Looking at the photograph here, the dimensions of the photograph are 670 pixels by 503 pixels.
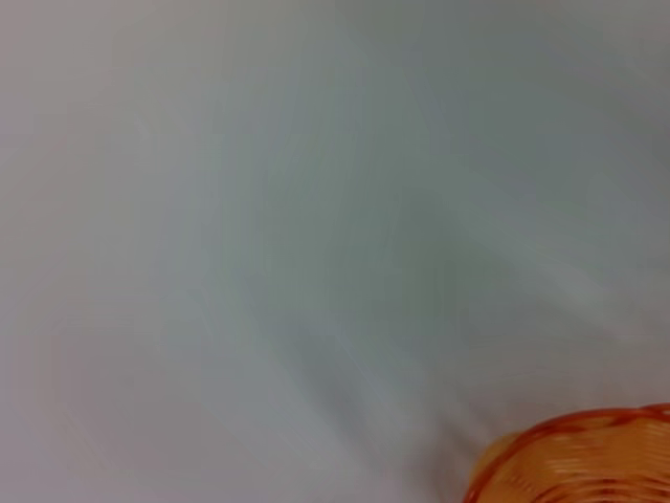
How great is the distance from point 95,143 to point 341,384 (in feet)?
0.442

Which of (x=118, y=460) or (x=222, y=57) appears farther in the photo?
(x=222, y=57)

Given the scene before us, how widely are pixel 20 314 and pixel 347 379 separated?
123 mm

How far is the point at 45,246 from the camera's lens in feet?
0.798

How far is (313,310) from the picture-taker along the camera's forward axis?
243mm

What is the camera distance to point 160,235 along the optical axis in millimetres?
246

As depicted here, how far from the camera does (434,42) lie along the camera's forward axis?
0.894ft

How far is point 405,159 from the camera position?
0.850 ft

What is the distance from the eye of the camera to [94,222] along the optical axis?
246mm

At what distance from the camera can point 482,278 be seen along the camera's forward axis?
0.817ft

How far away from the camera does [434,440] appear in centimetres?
23.4

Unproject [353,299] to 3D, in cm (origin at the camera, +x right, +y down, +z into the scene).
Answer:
(1.0, 1.7, 24.4)

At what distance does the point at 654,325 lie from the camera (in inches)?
9.77

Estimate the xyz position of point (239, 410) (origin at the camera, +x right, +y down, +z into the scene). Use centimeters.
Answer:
(-3.2, 5.7, 23.3)

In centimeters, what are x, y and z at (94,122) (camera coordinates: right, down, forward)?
(-9.3, -5.3, 25.6)

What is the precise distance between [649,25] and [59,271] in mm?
266

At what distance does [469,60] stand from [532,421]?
149mm

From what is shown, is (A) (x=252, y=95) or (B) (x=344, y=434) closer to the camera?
(B) (x=344, y=434)

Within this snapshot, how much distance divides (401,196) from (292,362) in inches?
3.09

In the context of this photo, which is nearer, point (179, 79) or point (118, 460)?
point (118, 460)

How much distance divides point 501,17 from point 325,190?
0.110 metres
